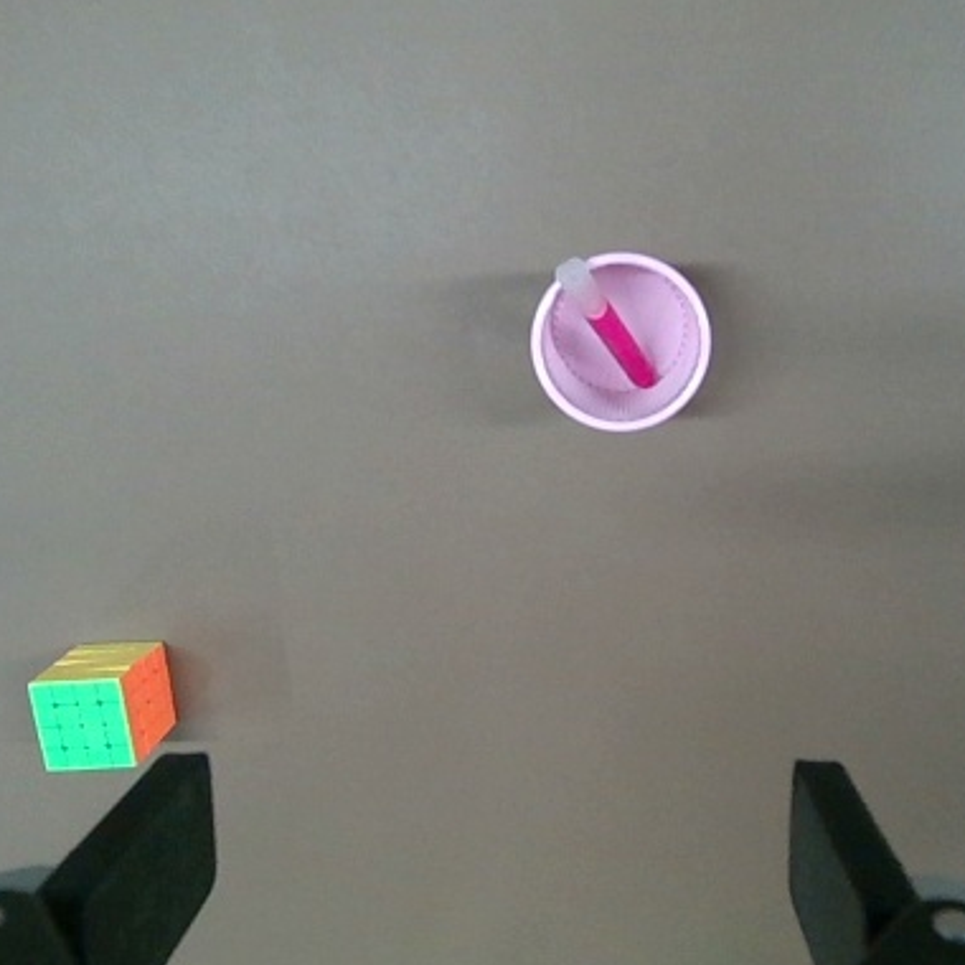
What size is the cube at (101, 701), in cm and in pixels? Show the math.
True size: about 8.3 cm
Edge pixels: (93, 643), (111, 769)
Apparent size = sqrt((111 - 93)^2 + (769 - 643)^2) = 127 px
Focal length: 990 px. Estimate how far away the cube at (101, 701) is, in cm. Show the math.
Depth = focal length * true size / apparent size = 990 * 8.3 / 127 = 64.7 cm
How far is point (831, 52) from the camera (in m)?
0.55
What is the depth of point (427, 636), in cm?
63.8
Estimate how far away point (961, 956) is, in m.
0.10
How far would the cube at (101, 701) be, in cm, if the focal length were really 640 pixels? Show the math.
Depth = focal length * true size / apparent size = 640 * 8.3 / 127 = 41.8 cm
